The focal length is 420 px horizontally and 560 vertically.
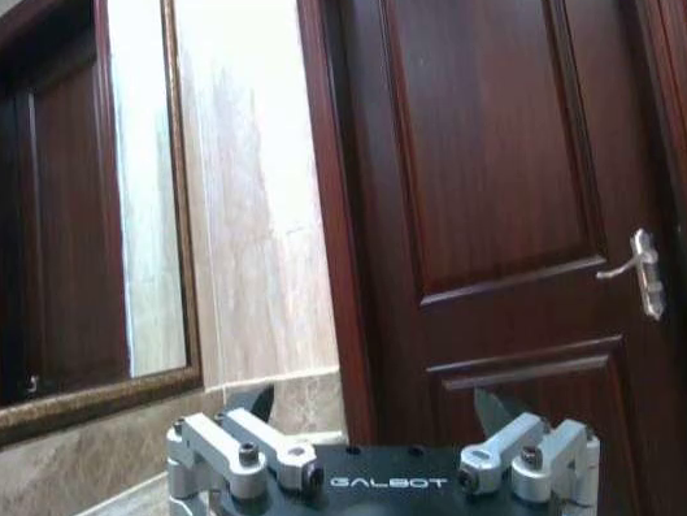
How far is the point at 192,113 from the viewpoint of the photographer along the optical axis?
51.68 inches

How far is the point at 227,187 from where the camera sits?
4.119 feet

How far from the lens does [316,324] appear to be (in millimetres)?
1108

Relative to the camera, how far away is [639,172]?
35.79 inches

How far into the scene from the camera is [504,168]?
1.034 metres

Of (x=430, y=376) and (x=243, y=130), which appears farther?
(x=243, y=130)

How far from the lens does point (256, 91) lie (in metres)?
1.231

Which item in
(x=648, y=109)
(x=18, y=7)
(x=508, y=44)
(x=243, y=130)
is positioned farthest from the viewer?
(x=18, y=7)

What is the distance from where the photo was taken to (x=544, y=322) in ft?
3.206

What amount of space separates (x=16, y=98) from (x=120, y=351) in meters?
1.183

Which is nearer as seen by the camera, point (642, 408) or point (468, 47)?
point (642, 408)

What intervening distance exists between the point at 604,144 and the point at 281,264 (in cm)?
82.1

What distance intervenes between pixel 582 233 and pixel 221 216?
37.80 inches

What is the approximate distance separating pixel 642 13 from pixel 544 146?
0.872ft

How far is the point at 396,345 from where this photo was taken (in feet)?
3.668

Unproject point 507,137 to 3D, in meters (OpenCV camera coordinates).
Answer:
(0.404, -0.224, 1.035)

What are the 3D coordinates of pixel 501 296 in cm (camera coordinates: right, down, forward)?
(38.5, 7.1, 101.9)

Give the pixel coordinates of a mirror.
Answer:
[75,203]
